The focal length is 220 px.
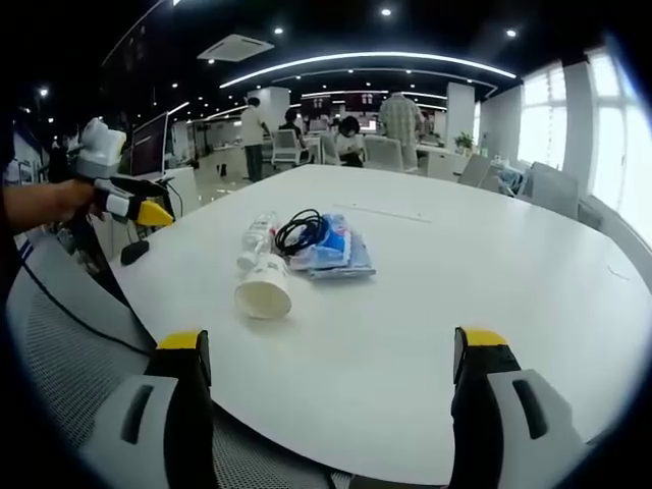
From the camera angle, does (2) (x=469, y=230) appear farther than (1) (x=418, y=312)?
Yes

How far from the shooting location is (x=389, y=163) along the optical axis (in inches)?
80.85

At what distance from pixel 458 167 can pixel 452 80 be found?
3.44 meters

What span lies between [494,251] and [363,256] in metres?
0.34

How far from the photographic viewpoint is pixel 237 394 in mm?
173

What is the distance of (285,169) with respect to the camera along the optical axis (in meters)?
3.32

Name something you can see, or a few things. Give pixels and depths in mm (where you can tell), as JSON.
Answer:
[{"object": "clear plastic bottle", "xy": [255, 241]}, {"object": "blue-and-white packet", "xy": [337, 256], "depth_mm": 349}, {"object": "paper cup", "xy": [264, 290], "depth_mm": 259}, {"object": "large white table", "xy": [489, 264], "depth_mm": 366}, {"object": "coiled black cable", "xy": [302, 231]}]

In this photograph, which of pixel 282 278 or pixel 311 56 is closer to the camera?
pixel 282 278

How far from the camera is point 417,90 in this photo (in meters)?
4.52

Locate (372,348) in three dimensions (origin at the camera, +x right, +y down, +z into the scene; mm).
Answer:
(51, 131, 234)

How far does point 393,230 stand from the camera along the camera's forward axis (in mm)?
503

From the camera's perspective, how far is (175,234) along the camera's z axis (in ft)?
1.62

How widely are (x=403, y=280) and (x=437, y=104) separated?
20.540ft

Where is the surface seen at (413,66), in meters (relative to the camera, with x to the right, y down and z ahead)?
(1.939, -4.076, 3.529)

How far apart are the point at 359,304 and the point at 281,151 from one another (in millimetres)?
3251

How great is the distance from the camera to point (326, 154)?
2712mm

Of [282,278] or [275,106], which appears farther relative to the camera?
[275,106]

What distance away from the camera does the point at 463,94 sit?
12.265 feet
